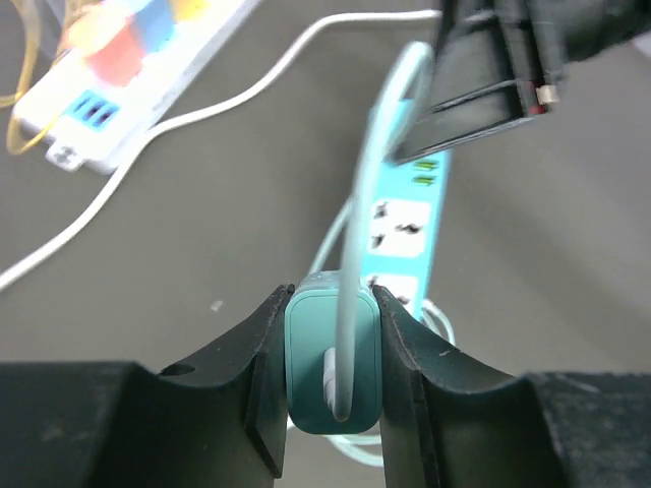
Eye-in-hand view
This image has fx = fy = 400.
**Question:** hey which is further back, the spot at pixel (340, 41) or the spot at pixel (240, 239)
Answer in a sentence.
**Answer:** As for the spot at pixel (340, 41) and the spot at pixel (240, 239), the farther away is the spot at pixel (340, 41).

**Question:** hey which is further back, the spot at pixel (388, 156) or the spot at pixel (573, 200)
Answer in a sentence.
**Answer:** As for the spot at pixel (388, 156) and the spot at pixel (573, 200), the farther away is the spot at pixel (573, 200).

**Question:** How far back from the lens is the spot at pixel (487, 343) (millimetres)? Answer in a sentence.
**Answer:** From the viewpoint of this photo, the spot at pixel (487, 343) is 323 mm away.

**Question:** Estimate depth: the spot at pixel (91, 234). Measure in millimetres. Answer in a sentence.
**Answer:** The spot at pixel (91, 234) lies at roughly 304 mm from the camera.

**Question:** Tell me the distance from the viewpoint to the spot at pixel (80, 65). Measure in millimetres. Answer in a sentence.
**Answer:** The range from the camera to the spot at pixel (80, 65) is 307 mm.

